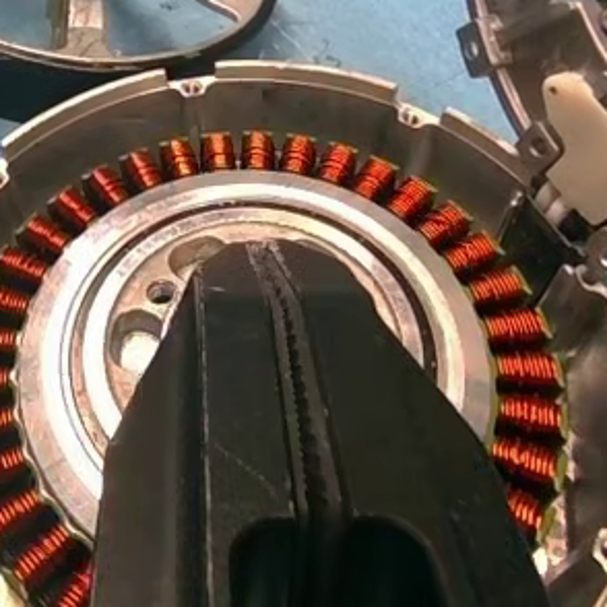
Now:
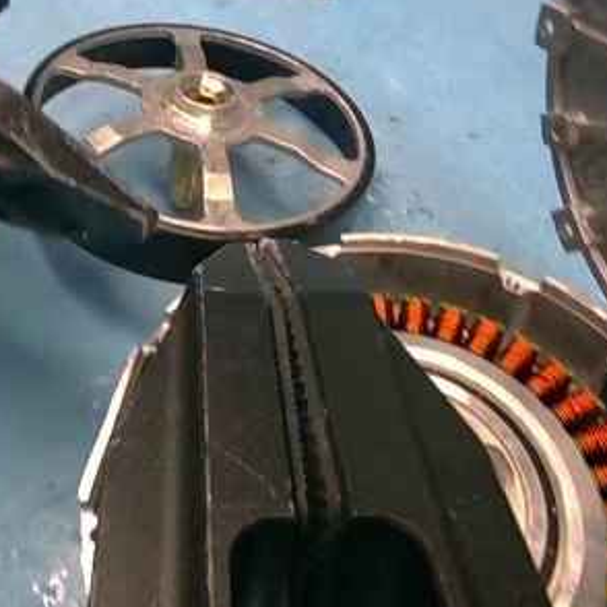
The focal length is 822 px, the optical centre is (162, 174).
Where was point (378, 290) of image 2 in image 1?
[260, 128]
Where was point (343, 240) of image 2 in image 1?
[218, 68]
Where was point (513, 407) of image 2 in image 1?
[398, 253]
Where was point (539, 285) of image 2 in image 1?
[440, 118]
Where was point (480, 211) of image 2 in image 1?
[394, 60]
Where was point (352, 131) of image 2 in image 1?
out of view
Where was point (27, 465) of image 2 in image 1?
out of view
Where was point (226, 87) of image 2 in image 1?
out of view
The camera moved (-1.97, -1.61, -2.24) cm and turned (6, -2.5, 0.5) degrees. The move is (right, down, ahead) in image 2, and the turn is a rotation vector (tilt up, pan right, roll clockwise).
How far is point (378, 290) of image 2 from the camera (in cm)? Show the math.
In image 1: (260, 128)
Lens distortion: small
With the camera's turn undone = (260, 128) rotated by (-6, 2.5, -0.5) degrees = (297, 213)
Shift in x = 297 − 378 = -81 px
Pixels from centre = 297 − 162 = 135 px
Depth = (focal length × move right − pixels from centre × move ahead) ÷ shift = (822 × (-1.97) − 135 × (-2.24)) ÷ (-81) = (-1619.34 − (-302.4)) ÷ (-81) = -1316.94 ÷ (-81) = 16.3 cm
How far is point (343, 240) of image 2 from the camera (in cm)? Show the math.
In image 1: (218, 68)
Lens distortion: small
With the camera's turn undone = (218, 68) rotated by (-6, 2.5, -0.5) degrees = (253, 154)
Shift in x = 253 − 343 = -90 px
Pixels from centre = 253 − 162 = 91 px
Depth = (focal length × move right − pixels from centre × move ahead) ÷ shift = (822 × (-1.97) − 91 × (-2.24)) ÷ (-90) = (-1619.34 − (-203.84)) ÷ (-90) = -1415.5 ÷ (-90) = 15.7 cm
